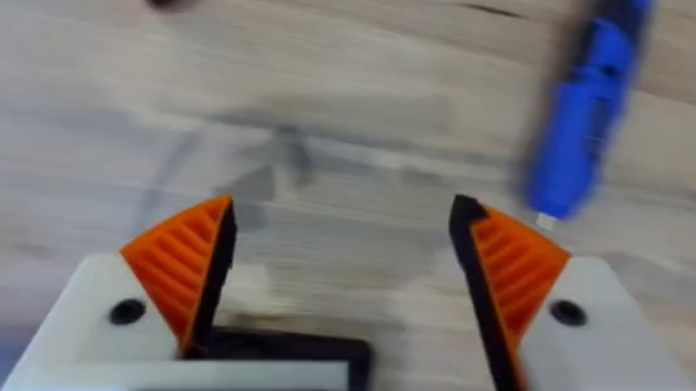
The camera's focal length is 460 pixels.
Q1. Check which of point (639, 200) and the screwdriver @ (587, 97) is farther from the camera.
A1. Point (639, 200).

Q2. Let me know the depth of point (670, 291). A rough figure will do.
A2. Roughly 44cm.

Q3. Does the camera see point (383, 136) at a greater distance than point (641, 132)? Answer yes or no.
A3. No.

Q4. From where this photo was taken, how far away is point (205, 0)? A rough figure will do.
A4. Roughly 31cm.

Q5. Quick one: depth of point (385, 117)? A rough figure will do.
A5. Roughly 35cm.

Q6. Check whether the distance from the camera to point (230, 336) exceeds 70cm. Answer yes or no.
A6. No.

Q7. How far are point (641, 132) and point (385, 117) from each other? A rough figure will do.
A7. Roughly 24cm.

